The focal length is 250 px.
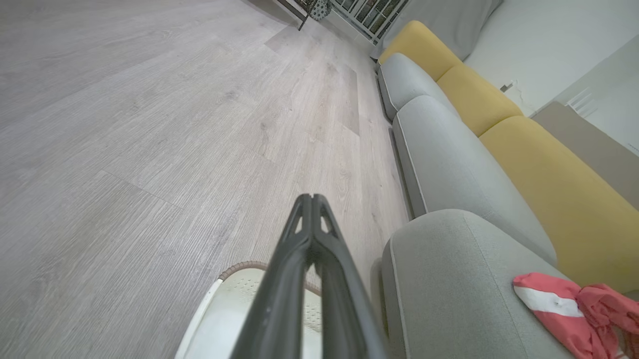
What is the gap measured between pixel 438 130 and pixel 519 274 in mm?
919

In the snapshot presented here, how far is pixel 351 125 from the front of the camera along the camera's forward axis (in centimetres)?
142.6

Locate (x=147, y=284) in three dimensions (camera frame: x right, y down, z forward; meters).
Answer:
(-0.309, 0.207, 0.430)

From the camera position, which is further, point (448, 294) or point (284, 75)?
point (284, 75)

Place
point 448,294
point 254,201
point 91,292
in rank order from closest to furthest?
point 91,292 → point 448,294 → point 254,201

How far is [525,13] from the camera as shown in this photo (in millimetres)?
2474

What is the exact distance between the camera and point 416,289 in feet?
1.890

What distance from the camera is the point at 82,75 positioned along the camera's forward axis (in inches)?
24.21

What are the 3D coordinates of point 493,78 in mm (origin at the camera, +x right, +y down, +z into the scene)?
(1780, -937, 2411)

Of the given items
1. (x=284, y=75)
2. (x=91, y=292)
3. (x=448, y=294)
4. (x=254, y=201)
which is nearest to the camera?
(x=91, y=292)

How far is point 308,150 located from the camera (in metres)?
1.009

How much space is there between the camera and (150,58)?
80.6 cm

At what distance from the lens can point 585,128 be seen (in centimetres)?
145.5

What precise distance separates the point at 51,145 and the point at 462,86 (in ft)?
8.819

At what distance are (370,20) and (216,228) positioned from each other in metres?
3.706

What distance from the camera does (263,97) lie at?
3.479 ft

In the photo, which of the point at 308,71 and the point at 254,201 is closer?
the point at 254,201

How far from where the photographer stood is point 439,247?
0.592 m

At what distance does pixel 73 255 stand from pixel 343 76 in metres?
1.927

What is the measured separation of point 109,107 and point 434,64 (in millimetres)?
2839

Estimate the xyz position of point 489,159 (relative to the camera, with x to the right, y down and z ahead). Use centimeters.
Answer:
(94.1, -6.1, 131.5)

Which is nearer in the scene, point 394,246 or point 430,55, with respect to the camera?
point 394,246

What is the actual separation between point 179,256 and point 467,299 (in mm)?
588
